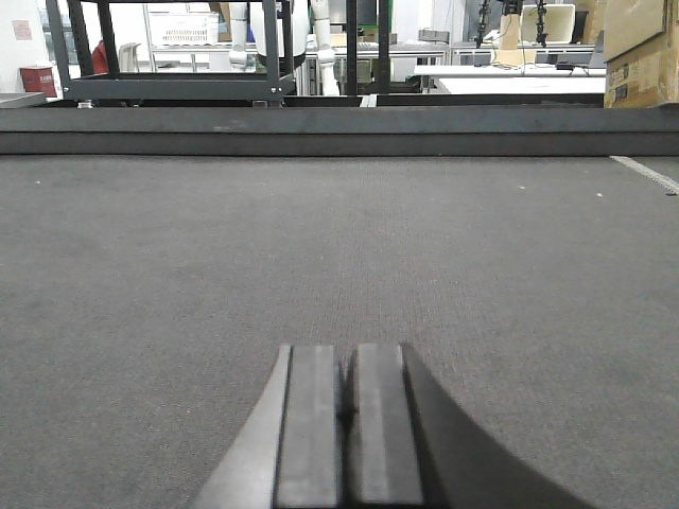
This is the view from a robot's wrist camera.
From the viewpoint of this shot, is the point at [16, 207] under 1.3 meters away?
yes
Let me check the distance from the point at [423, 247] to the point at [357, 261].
0.079 meters
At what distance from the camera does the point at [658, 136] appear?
0.877 meters
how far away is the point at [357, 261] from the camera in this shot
0.526 meters
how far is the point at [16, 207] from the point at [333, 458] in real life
0.758 meters
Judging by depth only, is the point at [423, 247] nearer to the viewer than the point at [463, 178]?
yes
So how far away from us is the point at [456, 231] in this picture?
0.595 meters
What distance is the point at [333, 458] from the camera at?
0.077 meters
